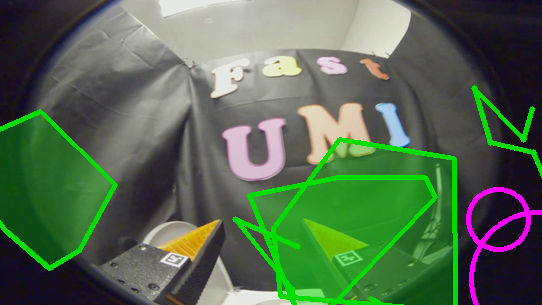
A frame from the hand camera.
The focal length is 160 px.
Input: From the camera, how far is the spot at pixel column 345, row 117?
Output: 713 mm
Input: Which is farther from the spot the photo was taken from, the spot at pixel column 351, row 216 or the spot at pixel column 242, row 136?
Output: the spot at pixel column 242, row 136
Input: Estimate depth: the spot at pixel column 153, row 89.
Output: 662 mm
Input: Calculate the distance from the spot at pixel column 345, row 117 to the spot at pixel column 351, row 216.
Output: 541 mm
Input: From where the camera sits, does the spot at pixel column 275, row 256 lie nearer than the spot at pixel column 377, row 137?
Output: yes
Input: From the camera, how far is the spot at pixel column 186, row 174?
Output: 632 mm
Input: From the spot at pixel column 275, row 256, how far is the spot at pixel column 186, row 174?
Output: 563 mm
